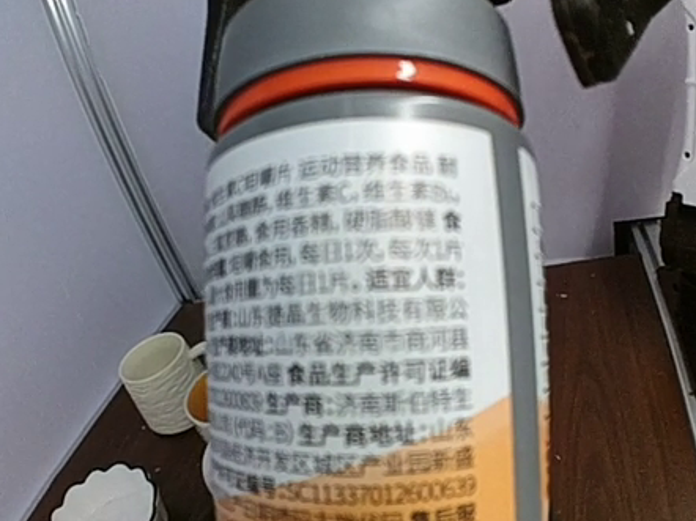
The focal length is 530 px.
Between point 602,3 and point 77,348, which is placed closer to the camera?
point 602,3

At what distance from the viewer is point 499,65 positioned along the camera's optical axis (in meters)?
0.07

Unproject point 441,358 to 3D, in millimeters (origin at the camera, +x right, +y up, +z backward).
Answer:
(10, -10, -54)

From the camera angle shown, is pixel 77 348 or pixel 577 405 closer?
pixel 577 405

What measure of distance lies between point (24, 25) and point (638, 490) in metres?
0.92

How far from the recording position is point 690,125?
36.5 cm

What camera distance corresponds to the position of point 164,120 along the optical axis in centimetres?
74.8

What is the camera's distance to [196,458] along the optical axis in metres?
0.54

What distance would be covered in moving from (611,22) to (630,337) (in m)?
0.51

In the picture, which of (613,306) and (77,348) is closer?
(613,306)

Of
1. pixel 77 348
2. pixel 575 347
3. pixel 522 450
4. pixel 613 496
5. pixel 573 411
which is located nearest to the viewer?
pixel 522 450

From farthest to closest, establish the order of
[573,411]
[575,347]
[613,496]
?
[575,347]
[573,411]
[613,496]

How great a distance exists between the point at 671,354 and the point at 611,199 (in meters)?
0.26

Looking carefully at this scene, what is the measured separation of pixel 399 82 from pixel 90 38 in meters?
0.83

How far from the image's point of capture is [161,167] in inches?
31.31

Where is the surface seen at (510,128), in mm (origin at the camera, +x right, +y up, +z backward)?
(21, 17, -65)

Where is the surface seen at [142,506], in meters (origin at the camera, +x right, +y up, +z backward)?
(-0.210, -0.250, -0.475)

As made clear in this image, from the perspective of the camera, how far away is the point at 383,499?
0.05 meters

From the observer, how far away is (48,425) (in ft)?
2.00

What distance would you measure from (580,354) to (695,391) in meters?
0.13

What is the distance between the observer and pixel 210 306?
0.227 ft

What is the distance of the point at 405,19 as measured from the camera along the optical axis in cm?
6.2

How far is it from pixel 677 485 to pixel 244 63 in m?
0.43
